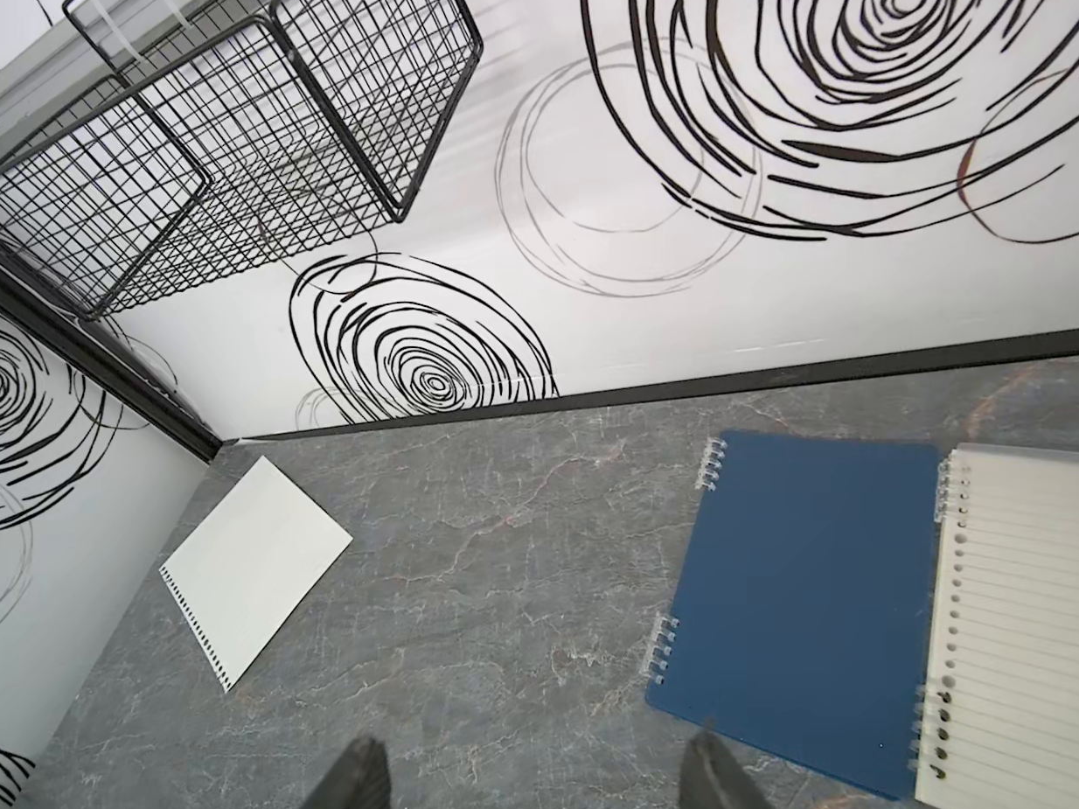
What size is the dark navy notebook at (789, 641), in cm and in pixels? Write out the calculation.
Actual size ~ 21.0 cm
Opposite edges: (778, 755), (810, 439)
Size in the image = sqrt((810 - 778)**2 + (755 - 439)**2) = 318 px
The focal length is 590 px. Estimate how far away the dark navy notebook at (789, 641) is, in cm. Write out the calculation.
Depth = focal length * actual size / size in the image = 590 * 21.0 / 318 = 39.0 cm
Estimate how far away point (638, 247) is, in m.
0.481
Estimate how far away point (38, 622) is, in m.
0.697
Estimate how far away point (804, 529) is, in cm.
41.5
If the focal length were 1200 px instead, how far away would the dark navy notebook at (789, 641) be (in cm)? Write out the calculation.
Depth = focal length * actual size / size in the image = 1200 * 21.0 / 318 = 79.2 cm
